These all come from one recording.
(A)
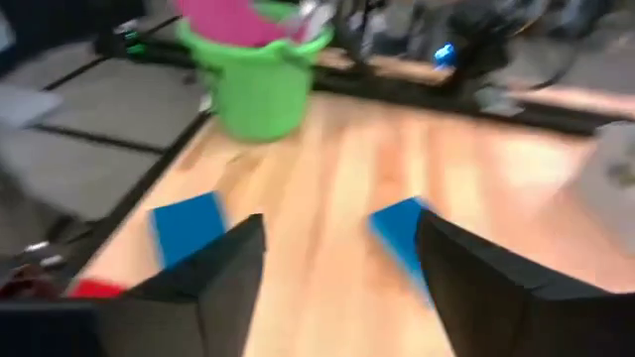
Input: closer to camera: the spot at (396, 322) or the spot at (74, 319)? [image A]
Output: spot at (74, 319)
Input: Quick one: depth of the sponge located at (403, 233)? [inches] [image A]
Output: 12.3
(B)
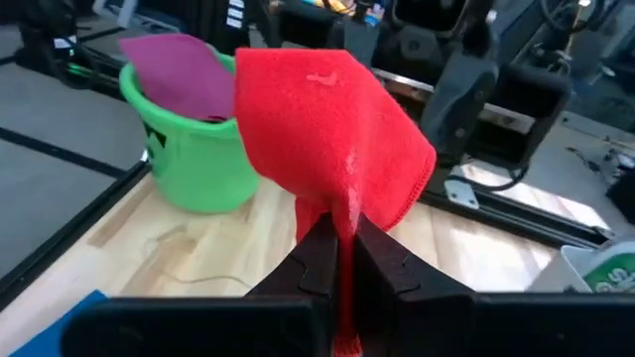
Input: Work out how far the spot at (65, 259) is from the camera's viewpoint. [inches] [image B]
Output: 10.8
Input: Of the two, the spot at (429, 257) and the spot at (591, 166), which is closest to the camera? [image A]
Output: spot at (429, 257)
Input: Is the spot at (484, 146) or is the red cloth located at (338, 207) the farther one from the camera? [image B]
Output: spot at (484, 146)
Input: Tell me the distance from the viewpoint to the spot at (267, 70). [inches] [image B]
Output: 3.9
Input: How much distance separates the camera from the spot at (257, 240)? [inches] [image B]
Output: 13.8
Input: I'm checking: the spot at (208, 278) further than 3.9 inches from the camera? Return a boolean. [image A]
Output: False
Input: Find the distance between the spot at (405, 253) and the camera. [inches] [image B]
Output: 2.9
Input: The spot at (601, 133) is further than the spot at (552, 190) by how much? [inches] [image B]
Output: 67.2
